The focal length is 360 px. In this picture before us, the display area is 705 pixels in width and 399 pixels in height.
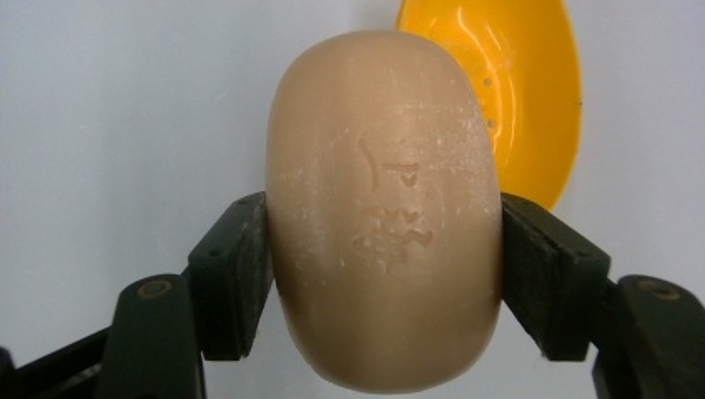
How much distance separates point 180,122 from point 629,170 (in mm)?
249

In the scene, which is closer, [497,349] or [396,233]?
[396,233]

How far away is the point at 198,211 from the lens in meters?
0.19

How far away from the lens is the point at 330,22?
19.5cm

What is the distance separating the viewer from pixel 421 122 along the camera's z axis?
80 millimetres

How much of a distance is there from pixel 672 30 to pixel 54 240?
1.178 ft

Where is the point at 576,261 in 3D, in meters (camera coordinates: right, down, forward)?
(0.041, 0.012, 0.066)

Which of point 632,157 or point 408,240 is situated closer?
point 408,240

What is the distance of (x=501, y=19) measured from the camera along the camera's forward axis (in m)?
0.18

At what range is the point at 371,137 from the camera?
7.8 cm

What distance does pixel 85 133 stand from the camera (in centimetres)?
18.3

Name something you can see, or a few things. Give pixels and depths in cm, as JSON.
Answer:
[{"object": "dish", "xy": [517, 92], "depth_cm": 18.5}]

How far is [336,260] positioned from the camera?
3.09 inches

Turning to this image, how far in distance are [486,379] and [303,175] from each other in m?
0.17

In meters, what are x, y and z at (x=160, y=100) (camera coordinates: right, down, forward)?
(-0.099, -0.051, 0.187)

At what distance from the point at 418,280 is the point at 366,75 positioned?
4.7 cm

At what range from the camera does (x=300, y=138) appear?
83 mm
